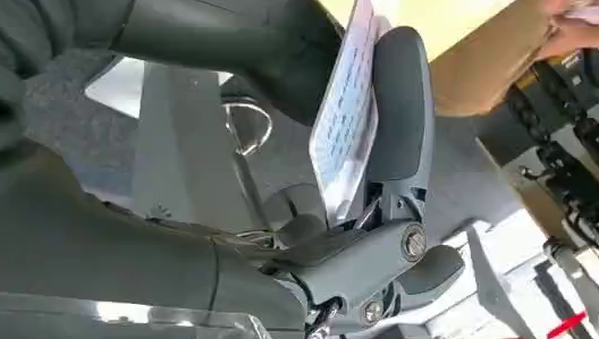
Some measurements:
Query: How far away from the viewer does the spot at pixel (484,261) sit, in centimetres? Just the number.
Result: 330
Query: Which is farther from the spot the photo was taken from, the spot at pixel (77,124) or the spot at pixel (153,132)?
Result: spot at pixel (77,124)
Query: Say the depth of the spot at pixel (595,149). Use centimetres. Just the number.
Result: 166
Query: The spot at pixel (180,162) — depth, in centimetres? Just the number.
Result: 112
